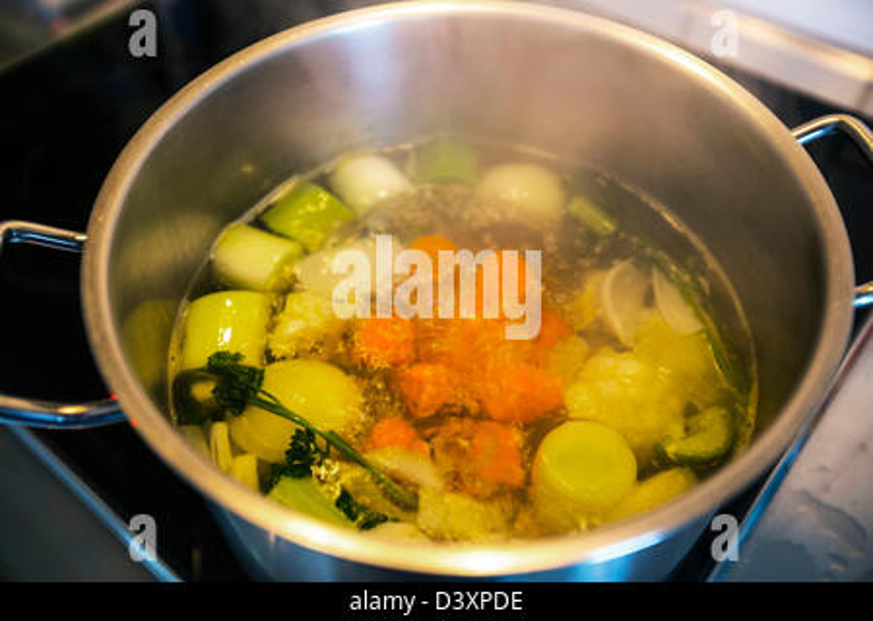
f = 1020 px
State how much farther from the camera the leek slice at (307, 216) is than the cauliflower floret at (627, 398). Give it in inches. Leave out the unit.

2.4

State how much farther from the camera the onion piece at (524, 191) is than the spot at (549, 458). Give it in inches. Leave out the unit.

3.6

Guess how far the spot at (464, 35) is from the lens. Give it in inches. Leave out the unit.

16.0

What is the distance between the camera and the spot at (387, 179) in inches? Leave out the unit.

17.3

